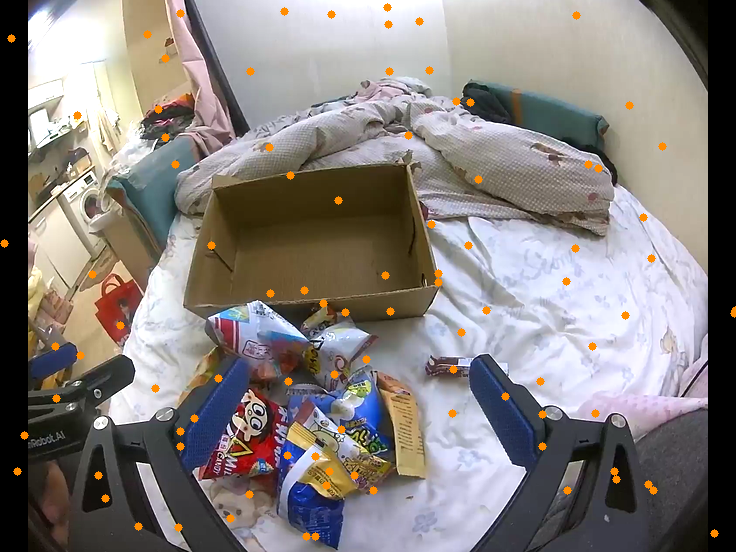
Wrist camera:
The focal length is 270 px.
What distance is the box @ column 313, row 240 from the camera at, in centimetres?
40.4 centimeters

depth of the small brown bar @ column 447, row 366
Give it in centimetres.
25.7 centimeters

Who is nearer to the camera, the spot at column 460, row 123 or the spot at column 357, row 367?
The spot at column 357, row 367

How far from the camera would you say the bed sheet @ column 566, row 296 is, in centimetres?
30.1 centimeters

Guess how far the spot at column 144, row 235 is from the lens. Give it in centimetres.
50.7 centimeters

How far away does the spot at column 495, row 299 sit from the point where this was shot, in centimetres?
32.4 centimeters

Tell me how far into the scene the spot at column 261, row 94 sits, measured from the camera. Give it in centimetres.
125.5 centimeters

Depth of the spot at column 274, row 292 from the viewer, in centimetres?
36.2 centimeters

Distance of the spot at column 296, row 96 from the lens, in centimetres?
133.5 centimeters

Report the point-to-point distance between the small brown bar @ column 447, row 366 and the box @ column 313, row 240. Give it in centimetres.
26.6 centimeters

